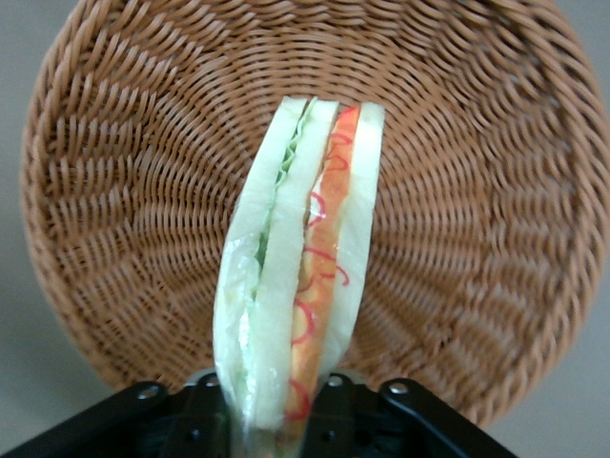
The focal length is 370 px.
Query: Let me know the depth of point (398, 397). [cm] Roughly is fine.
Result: 11
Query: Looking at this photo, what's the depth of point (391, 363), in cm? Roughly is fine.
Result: 24
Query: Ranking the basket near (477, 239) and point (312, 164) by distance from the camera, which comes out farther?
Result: basket near (477, 239)
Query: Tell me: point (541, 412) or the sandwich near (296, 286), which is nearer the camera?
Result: sandwich near (296, 286)
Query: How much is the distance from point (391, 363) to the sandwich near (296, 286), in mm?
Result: 153
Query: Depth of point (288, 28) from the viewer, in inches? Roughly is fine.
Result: 8
